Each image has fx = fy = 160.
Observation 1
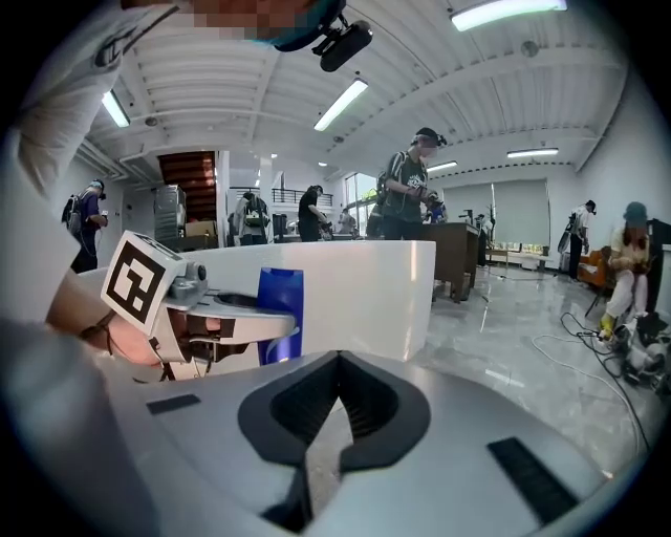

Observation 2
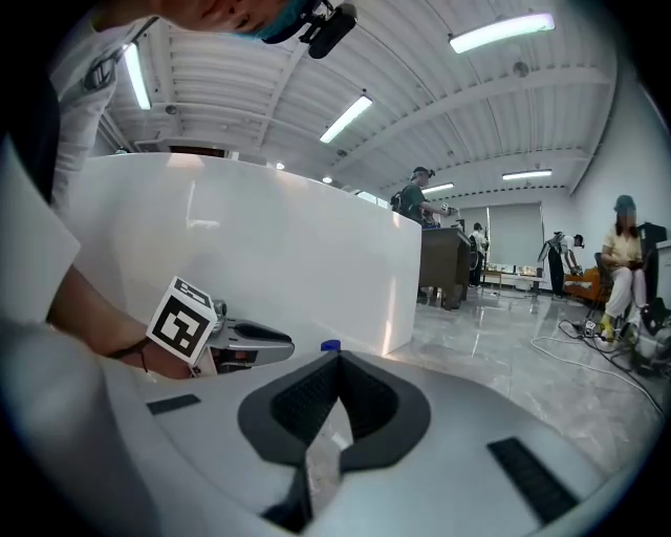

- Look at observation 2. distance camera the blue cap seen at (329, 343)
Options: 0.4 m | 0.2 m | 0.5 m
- 0.4 m
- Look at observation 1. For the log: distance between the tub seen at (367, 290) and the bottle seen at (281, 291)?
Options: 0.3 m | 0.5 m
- 0.3 m
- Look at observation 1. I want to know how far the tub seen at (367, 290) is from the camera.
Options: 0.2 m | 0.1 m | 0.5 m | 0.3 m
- 0.5 m
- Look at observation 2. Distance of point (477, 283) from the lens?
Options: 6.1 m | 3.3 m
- 3.3 m
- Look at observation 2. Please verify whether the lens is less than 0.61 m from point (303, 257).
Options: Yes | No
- Yes
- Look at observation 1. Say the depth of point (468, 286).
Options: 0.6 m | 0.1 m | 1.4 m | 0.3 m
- 1.4 m
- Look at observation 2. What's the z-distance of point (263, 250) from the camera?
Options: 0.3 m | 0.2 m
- 0.3 m
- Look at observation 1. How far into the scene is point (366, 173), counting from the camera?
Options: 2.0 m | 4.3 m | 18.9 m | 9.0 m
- 4.3 m
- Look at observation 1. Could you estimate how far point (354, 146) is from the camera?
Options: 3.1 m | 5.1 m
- 3.1 m
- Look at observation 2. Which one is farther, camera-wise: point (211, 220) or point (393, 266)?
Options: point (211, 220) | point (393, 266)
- point (393, 266)
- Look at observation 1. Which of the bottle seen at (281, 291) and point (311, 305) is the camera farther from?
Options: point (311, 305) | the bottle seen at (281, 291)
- point (311, 305)
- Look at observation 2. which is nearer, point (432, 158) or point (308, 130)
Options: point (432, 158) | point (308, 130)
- point (308, 130)
